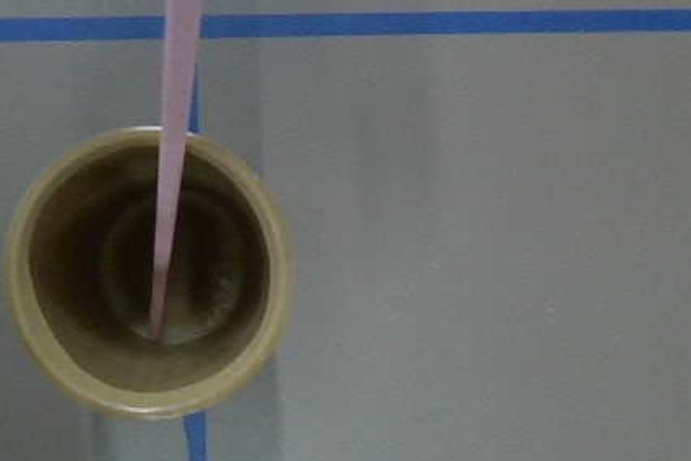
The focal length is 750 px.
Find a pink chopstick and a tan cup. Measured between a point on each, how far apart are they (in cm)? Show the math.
Pink chopstick: at (171, 159), depth ≈ 20.5 cm
Tan cup: at (52, 322), depth ≈ 22.5 cm
Difference in the image plane ≈ 5.9 cm
Depth difference = 22.5 − 20.5 = 2.0 cm
Straight-line distance = √(difference in the image plane² + depth difference²) = √(5.9² + 2.0²) = 6.2 cm
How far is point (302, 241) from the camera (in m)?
0.341
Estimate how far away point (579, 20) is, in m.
0.343
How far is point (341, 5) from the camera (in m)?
0.338
